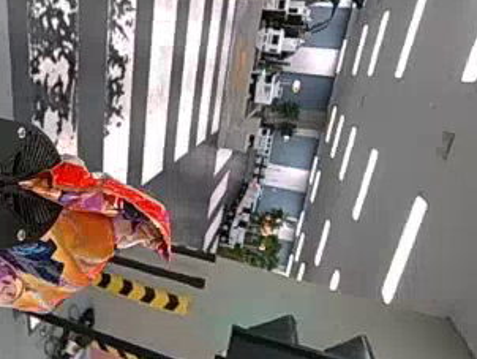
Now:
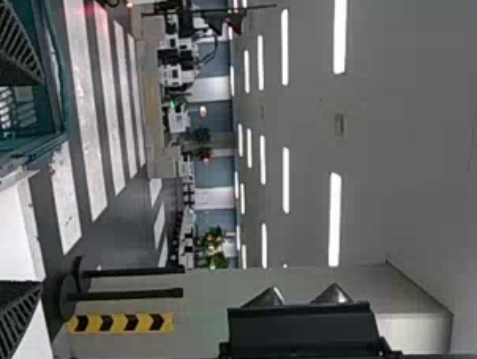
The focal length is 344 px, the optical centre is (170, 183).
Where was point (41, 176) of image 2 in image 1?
[93, 136]
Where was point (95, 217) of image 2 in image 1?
[145, 180]
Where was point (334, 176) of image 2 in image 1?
[419, 200]
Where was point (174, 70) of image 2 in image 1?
[275, 35]
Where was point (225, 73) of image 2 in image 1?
[335, 46]
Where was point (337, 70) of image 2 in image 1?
[466, 77]
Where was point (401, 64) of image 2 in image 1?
out of view
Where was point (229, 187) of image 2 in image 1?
[305, 170]
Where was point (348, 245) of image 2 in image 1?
[409, 281]
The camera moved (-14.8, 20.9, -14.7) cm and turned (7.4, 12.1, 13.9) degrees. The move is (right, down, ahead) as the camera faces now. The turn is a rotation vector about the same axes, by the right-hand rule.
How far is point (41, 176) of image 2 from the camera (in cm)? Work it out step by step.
Match in image 1: (93, 136)
Lens distortion: small
Without the rotation = (93, 136) rotated by (-7.4, -12.1, -13.9) degrees = (9, 209)
Disparity in y = 209 - 176 = 33 px
Pixels from centre = 209 - 183 = 26 px
Depth = (focal length × move down - pixels from centre × move ahead) / disparity = (344 × 20.9 - 26 × (-14.7)) / 33 = (7189.6 - (-382.2)) / 33 = 7571.8 / 33 = 229.4 cm
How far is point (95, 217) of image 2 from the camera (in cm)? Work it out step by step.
Match in image 1: (145, 180)
Lens distortion: small
Without the rotation = (145, 180) rotated by (-7.4, -12.1, -13.9) degrees = (75, 241)
Disparity in y = 241 - 217 = 24 px
Pixels from centre = 241 - 183 = 58 px
Depth = (focal length × move down - pixels from centre × move ahead) / disparity = (344 × 20.9 - 58 × (-14.7)) / 24 = (7189.6 - (-852.6)) / 24 = 8042.2 / 24 = 335.1 cm
